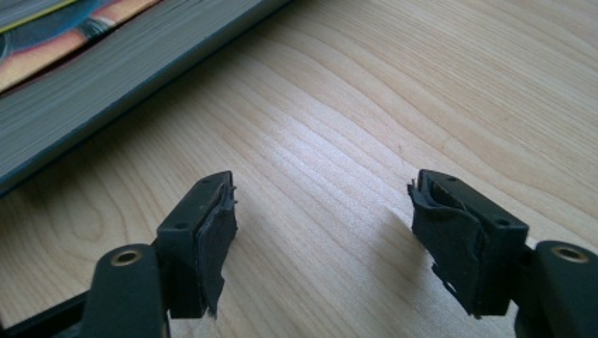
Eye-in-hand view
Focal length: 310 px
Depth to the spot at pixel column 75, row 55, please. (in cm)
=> 7.7
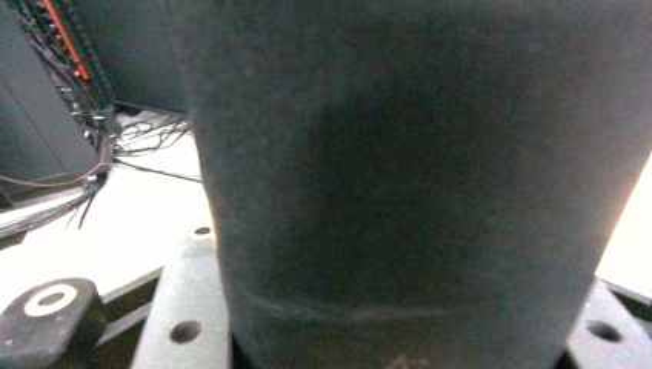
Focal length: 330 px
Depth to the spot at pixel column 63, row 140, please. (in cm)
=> 118.9
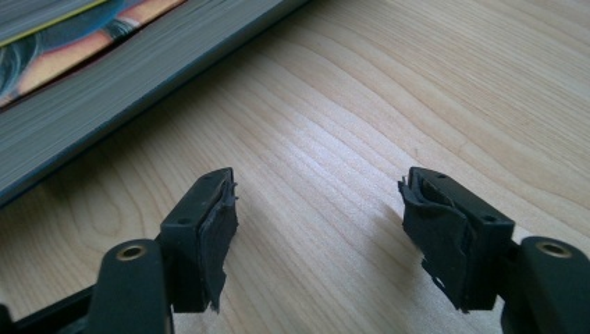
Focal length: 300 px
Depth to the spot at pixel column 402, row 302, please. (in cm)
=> 9.5
